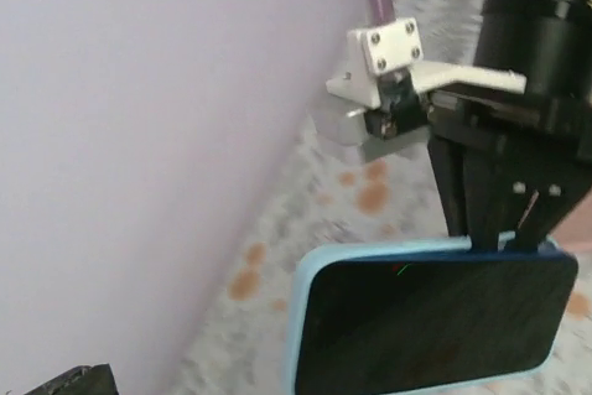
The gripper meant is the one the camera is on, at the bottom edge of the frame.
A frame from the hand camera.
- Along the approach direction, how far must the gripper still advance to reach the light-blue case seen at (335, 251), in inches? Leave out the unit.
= 4.4
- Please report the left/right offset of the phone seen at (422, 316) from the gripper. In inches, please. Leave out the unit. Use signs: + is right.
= 1.0
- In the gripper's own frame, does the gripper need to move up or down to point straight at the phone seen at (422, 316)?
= down
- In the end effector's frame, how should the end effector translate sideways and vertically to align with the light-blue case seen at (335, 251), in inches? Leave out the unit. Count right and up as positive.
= (-0.5, -1.5)
